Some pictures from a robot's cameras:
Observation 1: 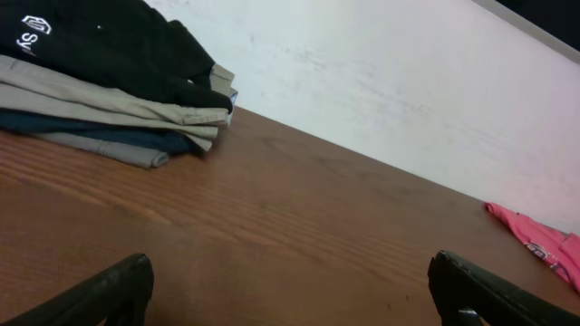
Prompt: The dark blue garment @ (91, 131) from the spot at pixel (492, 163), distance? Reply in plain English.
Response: The actual distance between the dark blue garment @ (91, 131) and the spot at pixel (492, 163) is close to 78.1 centimetres.

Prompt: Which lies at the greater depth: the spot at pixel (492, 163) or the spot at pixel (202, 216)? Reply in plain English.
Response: For the spot at pixel (492, 163) versus the spot at pixel (202, 216), the deeper object is the spot at pixel (492, 163).

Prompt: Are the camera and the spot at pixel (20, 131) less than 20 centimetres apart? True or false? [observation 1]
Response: False

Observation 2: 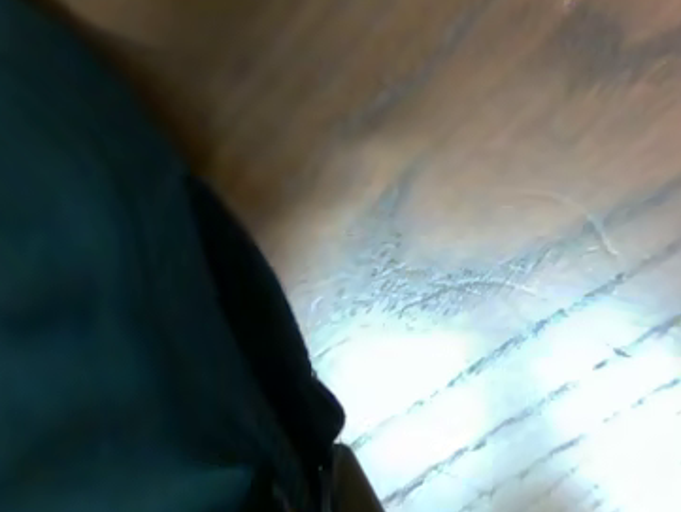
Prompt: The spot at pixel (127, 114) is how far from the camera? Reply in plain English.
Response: The depth of the spot at pixel (127, 114) is 15.7 centimetres.

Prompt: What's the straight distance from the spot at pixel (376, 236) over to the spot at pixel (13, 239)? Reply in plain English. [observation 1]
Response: The spot at pixel (376, 236) and the spot at pixel (13, 239) are 40.1 centimetres apart.

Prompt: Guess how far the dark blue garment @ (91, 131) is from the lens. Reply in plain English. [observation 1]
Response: The depth of the dark blue garment @ (91, 131) is 32.0 centimetres.

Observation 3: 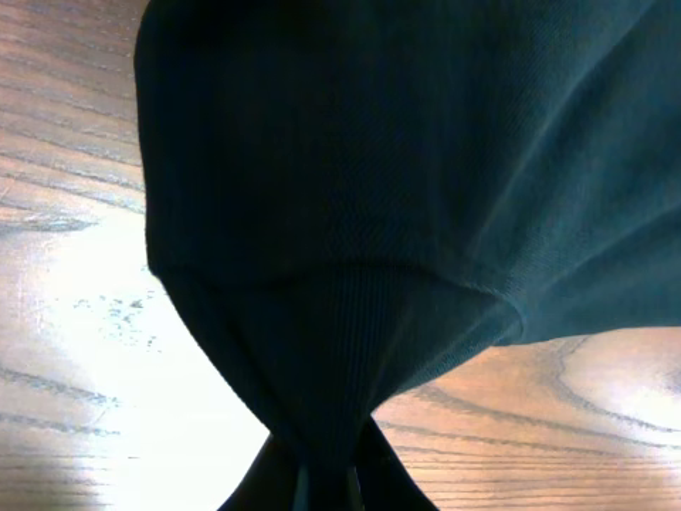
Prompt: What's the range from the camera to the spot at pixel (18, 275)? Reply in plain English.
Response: The spot at pixel (18, 275) sits 15.9 centimetres from the camera.

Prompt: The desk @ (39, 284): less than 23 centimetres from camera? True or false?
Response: True

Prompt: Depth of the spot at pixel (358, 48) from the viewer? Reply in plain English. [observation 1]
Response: Measured from the camera, the spot at pixel (358, 48) is 54.6 centimetres away.

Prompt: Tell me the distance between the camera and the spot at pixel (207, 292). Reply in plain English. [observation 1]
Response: The spot at pixel (207, 292) lies at roughly 25.6 centimetres from the camera.

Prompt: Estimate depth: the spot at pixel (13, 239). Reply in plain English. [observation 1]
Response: The camera sees the spot at pixel (13, 239) at a depth of 22.4 centimetres.

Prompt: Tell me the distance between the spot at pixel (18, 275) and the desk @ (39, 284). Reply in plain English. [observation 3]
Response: Measured point to point, the spot at pixel (18, 275) and the desk @ (39, 284) are 0.7 centimetres apart.

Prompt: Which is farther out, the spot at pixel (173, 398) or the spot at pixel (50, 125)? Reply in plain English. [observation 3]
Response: Between the spot at pixel (173, 398) and the spot at pixel (50, 125), the greater distance from the camera belongs to the spot at pixel (173, 398).

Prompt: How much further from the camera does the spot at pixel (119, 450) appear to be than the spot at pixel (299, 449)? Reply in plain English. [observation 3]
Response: The spot at pixel (119, 450) is farther from the camera than the spot at pixel (299, 449) by 11.5 centimetres.

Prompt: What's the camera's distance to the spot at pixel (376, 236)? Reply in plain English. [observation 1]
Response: The spot at pixel (376, 236) lies at roughly 43.3 centimetres from the camera.

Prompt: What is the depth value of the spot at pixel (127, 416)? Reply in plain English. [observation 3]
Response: The camera sees the spot at pixel (127, 416) at a depth of 18.4 centimetres.

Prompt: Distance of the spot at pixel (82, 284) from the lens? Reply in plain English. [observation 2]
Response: From where the picture was taken, the spot at pixel (82, 284) is about 17.0 centimetres away.

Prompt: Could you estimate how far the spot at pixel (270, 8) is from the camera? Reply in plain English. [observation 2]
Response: The range from the camera to the spot at pixel (270, 8) is 15.0 centimetres.

